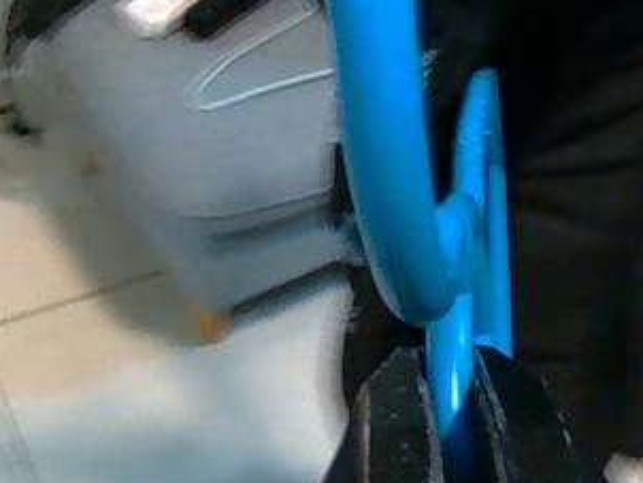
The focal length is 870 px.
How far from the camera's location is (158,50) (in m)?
0.86

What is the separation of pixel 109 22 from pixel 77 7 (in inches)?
1.45

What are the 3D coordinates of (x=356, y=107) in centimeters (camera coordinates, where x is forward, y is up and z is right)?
(7.3, 1.1, 0.3)

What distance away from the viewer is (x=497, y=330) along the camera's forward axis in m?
0.13

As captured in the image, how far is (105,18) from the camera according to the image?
2.954 feet

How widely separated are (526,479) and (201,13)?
0.84 metres

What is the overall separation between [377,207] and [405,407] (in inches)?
0.86

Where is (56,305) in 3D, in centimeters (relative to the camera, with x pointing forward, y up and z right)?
(107.2, -7.9, -32.5)

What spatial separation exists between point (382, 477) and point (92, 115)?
0.88 meters

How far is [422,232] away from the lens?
7.8cm

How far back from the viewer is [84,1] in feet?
2.93

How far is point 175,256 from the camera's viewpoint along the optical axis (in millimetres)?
891

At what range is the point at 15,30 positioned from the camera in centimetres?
91.8

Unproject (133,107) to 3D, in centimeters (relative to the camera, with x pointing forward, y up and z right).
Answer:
(84.4, 13.0, -18.2)

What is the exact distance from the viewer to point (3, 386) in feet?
3.24

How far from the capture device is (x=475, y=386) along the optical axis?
3.60 inches
